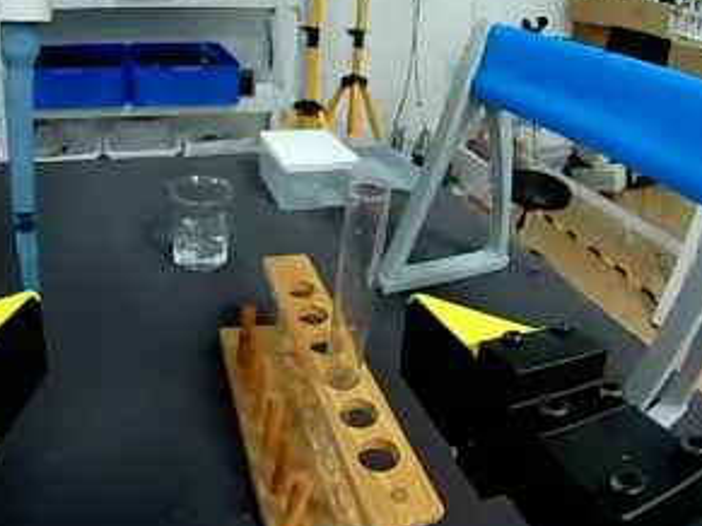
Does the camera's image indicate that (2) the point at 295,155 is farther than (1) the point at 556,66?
Yes

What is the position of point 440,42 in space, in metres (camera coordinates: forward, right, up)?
(2.670, 0.547, 1.201)

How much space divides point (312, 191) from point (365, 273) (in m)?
0.416

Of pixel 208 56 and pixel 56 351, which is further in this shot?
pixel 208 56

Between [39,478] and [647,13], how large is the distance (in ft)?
13.006

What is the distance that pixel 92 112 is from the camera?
161.5 centimetres

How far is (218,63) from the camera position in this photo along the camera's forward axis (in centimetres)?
195.7

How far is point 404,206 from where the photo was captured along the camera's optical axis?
2.278 feet

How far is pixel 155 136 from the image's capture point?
6.578 feet

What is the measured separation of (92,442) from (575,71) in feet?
1.410

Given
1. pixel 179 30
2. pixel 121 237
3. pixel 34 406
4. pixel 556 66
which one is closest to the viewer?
pixel 34 406

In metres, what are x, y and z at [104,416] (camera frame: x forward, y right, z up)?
(0.330, -0.167, -0.121)

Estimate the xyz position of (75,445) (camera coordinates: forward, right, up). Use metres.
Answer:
(0.302, -0.175, -0.138)

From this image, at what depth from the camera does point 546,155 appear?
2761 millimetres

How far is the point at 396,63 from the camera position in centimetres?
261.0

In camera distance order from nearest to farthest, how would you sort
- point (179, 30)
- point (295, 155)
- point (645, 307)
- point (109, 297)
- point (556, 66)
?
1. point (556, 66)
2. point (109, 297)
3. point (295, 155)
4. point (645, 307)
5. point (179, 30)

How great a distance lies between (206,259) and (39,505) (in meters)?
0.304

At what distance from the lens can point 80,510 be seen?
261mm

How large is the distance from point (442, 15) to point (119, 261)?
102.67 inches

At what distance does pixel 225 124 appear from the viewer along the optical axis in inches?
88.55

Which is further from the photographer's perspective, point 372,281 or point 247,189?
point 247,189

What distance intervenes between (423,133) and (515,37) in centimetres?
256.9

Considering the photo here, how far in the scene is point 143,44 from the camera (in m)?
2.032
